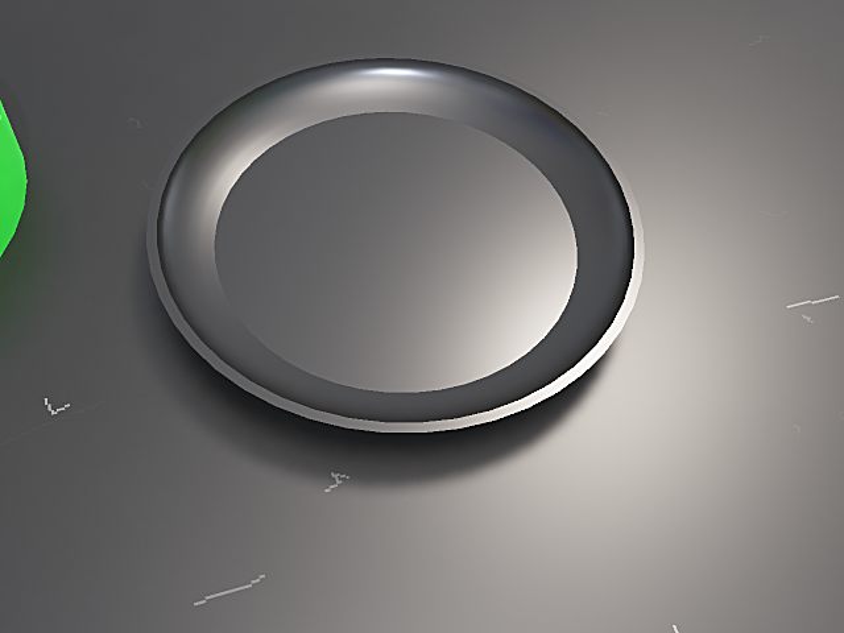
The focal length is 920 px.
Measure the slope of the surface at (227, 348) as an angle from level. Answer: 33°
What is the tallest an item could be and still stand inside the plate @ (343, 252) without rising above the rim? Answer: 1.0 cm
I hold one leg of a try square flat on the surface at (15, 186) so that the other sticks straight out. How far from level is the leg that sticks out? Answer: 0°
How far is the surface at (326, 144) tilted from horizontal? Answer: 0°
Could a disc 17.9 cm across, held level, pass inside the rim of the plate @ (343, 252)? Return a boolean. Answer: False
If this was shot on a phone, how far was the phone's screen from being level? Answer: 35°
